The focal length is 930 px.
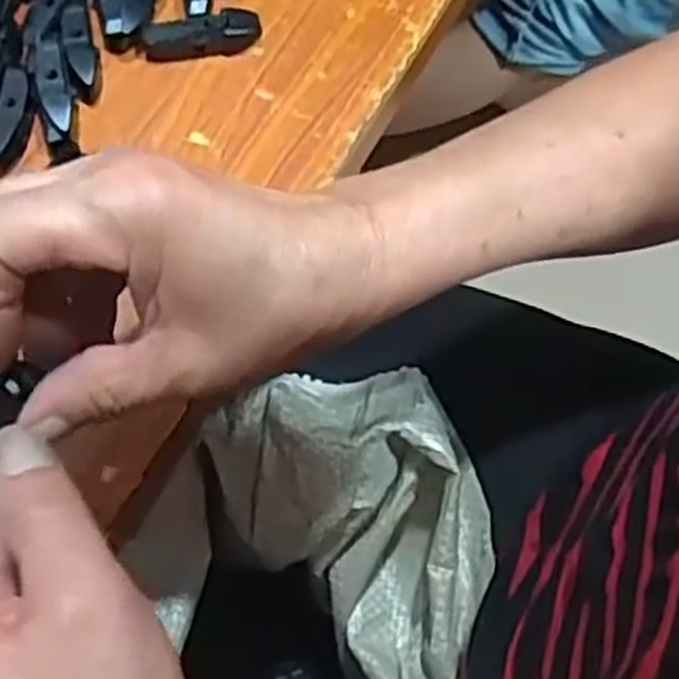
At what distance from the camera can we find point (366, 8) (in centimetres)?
44.6

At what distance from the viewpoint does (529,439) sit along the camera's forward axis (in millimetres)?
465

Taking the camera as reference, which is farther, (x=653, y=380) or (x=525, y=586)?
(x=653, y=380)

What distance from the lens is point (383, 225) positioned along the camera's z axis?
293mm

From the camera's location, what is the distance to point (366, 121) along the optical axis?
0.42 metres

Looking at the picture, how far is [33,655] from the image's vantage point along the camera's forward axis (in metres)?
0.23

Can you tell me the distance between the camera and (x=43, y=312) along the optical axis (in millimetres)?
297

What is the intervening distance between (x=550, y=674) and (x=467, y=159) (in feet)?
0.63

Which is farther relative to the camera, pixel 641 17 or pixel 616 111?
pixel 641 17

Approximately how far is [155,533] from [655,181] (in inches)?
10.02

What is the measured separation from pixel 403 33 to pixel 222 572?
0.34 metres

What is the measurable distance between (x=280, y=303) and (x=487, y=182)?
8.5cm

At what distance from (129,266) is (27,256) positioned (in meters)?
0.03

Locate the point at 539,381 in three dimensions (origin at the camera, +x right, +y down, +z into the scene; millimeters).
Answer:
(102, 21, 484)

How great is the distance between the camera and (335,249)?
0.918 feet

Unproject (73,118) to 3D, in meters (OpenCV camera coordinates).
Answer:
(-0.119, -0.099, 0.407)

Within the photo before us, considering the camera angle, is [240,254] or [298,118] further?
[298,118]

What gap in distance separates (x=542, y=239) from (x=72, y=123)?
8.51 inches

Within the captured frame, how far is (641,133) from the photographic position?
326mm

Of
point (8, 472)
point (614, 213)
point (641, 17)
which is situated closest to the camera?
point (8, 472)

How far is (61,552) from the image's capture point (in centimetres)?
24.2

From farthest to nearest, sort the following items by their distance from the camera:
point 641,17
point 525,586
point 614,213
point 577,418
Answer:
point 641,17 → point 577,418 → point 525,586 → point 614,213

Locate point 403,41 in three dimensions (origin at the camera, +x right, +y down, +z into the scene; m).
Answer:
(0.030, -0.142, 0.439)
